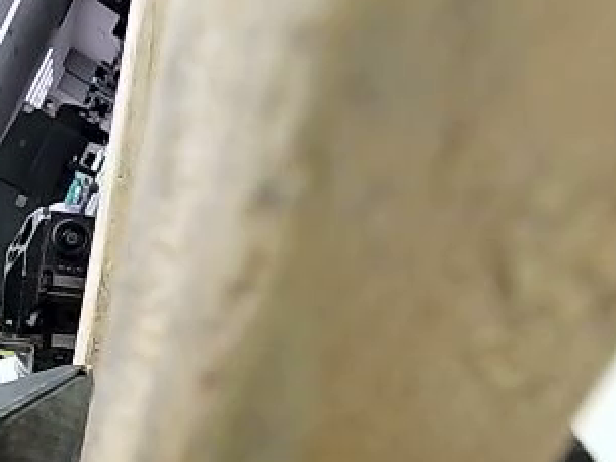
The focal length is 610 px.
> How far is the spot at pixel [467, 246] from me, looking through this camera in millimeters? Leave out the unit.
47
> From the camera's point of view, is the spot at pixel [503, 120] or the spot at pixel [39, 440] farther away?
spot at pixel [39, 440]
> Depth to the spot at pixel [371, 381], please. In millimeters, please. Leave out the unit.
49
